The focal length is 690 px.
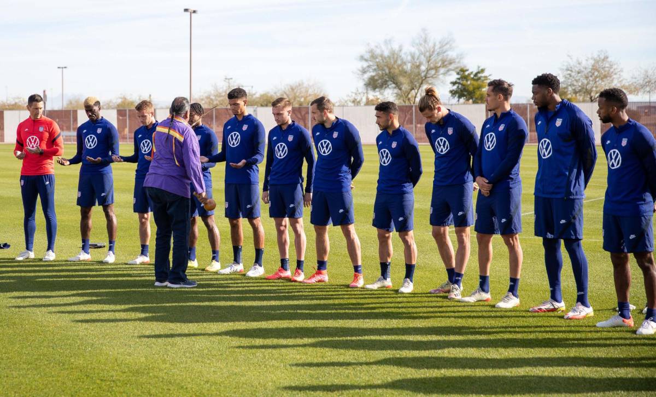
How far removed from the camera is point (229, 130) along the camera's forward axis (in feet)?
29.3

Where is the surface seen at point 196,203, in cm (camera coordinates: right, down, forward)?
(-176, 7, 921)

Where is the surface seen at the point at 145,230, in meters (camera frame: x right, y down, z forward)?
(-2.54, 0.45, 9.56)

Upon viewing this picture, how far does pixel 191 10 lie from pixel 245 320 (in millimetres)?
51416

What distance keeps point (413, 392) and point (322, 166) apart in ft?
13.3

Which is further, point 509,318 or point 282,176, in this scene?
point 282,176

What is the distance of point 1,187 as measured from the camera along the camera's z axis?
19.8 meters

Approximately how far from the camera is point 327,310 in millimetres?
6887

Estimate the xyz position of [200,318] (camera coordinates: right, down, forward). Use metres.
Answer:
(-1.20, 1.13, 6.51)

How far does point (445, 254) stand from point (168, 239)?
3.22 m

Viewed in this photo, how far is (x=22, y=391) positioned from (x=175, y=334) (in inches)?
60.4

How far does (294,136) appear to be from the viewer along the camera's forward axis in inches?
334

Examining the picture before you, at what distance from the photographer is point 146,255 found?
9.65m

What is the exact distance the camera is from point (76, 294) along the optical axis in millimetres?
7480

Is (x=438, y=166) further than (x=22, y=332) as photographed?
Yes

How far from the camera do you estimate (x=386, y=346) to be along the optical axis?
562 cm

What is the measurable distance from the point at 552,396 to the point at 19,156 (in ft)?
26.2

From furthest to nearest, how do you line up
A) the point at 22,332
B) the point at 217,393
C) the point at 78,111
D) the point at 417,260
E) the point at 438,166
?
the point at 78,111, the point at 417,260, the point at 438,166, the point at 22,332, the point at 217,393

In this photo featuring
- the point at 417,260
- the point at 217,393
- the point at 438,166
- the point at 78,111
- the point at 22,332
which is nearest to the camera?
the point at 217,393

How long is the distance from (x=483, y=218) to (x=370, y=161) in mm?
25595

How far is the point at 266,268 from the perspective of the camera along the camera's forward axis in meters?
9.22

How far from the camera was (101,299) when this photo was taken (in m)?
7.26

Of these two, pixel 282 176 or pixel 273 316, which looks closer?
pixel 273 316
